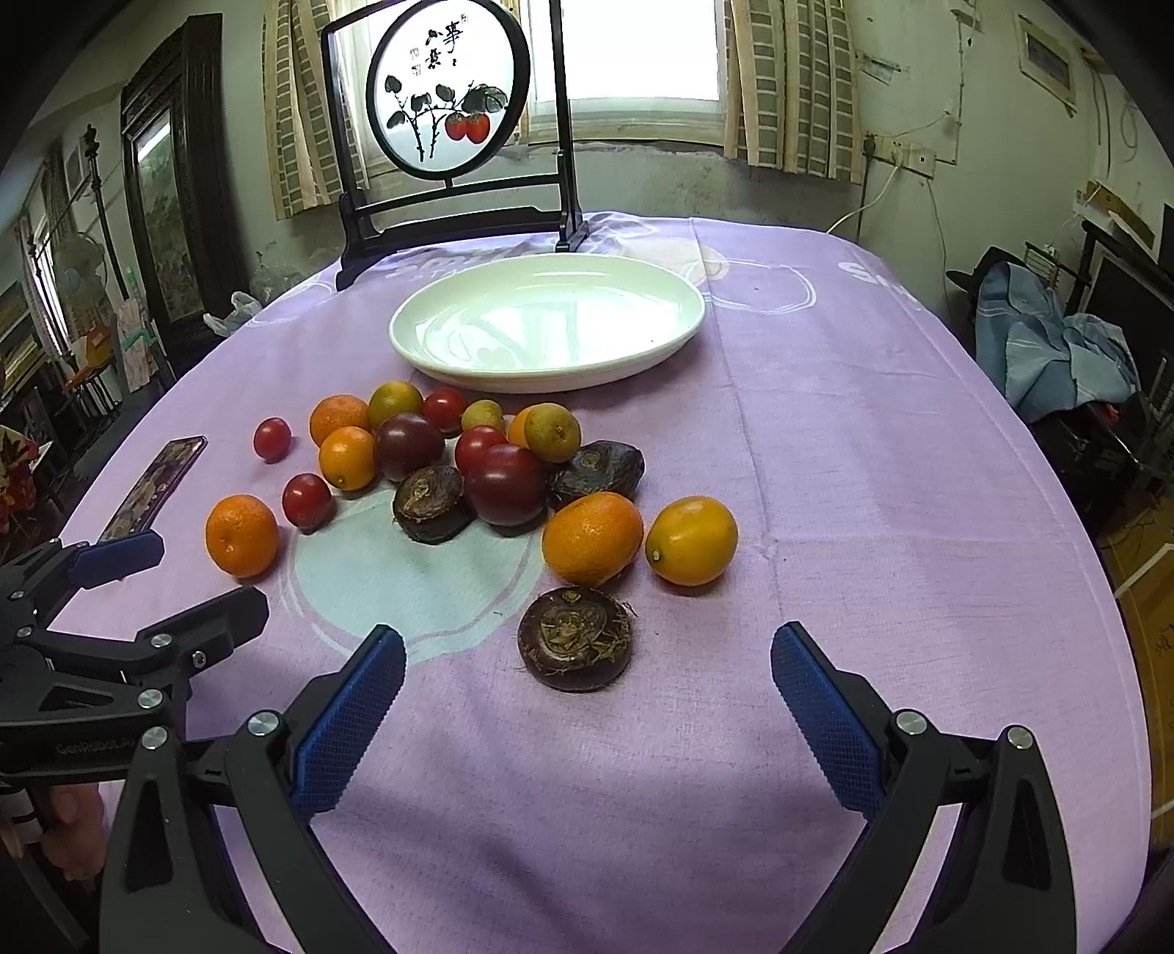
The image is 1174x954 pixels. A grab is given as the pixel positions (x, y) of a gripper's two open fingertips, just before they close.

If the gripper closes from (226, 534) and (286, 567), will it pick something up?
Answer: Yes

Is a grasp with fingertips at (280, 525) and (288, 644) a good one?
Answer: No

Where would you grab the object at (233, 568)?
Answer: [[212, 585], [286, 504]]

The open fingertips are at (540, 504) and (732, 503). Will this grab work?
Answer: No

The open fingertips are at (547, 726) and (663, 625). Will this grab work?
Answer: No

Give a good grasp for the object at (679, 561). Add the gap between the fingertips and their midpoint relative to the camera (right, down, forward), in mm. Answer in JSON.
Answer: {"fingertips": [[531, 566], [743, 560]], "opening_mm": 90, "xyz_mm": [20, 27, 185]}

